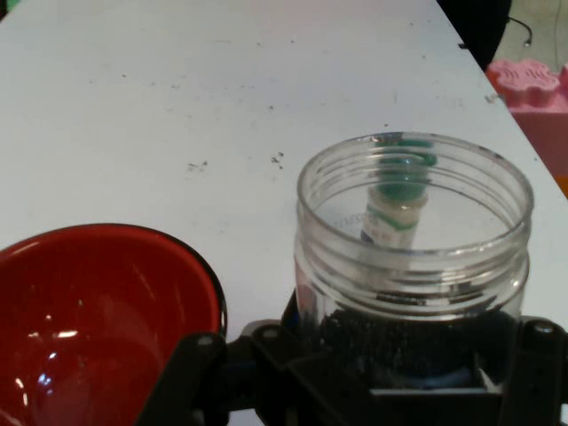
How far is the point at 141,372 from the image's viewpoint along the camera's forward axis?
0.320 meters

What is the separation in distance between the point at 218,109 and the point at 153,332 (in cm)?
28.4

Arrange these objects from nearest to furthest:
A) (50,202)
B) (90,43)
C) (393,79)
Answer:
1. (50,202)
2. (393,79)
3. (90,43)

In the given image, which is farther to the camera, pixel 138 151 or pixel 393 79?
pixel 393 79

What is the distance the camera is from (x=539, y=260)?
384mm

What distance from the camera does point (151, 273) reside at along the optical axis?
319 millimetres

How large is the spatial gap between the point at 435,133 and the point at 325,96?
124 millimetres

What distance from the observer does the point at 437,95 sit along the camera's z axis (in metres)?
0.561

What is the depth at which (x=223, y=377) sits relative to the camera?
0.134 meters

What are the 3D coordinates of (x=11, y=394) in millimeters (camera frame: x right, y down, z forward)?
(-151, 101, 299)

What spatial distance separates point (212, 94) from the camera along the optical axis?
56.8cm

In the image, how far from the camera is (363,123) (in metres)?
0.522

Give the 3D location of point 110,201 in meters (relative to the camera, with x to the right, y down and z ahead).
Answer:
(-0.141, -0.010, 0.438)

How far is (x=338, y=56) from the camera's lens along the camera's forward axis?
2.074 feet

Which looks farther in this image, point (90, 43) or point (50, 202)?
point (90, 43)

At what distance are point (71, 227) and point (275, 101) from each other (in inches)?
11.35

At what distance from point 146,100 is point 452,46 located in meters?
0.363

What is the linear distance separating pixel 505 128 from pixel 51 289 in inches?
16.35

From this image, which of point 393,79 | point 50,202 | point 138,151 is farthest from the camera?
point 393,79

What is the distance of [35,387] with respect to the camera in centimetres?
31.0

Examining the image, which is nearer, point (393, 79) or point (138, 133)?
point (138, 133)

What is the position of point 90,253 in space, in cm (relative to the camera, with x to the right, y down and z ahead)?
(-11.6, 2.4, 32.6)

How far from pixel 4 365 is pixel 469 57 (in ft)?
1.823
